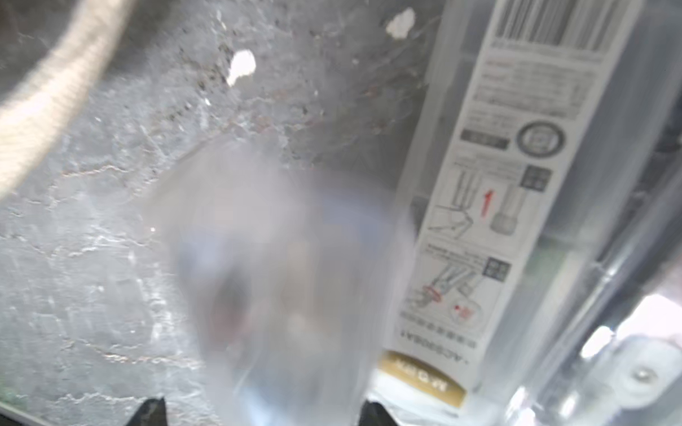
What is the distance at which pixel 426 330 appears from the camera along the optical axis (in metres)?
0.126

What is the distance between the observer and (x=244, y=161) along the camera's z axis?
13.2cm

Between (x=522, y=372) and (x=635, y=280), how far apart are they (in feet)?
0.123

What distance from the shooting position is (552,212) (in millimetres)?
112

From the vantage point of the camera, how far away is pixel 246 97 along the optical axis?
126mm

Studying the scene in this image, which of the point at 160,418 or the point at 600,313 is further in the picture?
the point at 600,313

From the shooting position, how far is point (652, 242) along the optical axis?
10.8 cm

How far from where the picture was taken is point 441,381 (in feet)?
0.410

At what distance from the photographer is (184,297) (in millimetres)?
158

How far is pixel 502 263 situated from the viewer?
0.118 meters

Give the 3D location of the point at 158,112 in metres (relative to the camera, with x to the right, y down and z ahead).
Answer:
(-0.071, -0.036, 0.137)

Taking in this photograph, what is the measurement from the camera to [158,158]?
0.466 ft

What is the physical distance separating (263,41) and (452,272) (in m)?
0.089

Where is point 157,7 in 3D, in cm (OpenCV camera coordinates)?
(-6.7, -7.0, 12.5)

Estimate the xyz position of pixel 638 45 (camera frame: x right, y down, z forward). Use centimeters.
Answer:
(6.5, -3.5, 9.8)

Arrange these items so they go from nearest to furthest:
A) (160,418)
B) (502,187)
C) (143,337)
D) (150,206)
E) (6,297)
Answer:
(160,418) < (502,187) < (150,206) < (143,337) < (6,297)

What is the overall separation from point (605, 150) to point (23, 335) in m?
0.293

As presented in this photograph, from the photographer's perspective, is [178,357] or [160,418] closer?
[160,418]

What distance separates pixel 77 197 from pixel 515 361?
186 mm

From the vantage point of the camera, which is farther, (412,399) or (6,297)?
(6,297)

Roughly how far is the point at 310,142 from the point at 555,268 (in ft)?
0.250

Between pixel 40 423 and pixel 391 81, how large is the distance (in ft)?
0.975

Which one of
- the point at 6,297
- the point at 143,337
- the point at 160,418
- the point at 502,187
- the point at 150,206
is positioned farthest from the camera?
the point at 6,297
